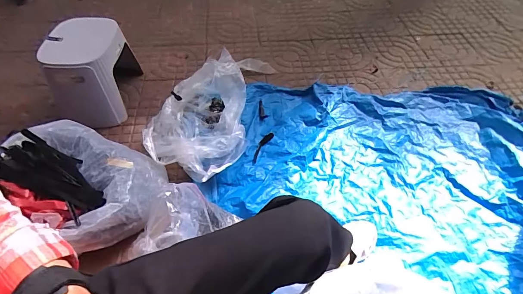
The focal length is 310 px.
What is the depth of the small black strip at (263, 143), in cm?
102.7
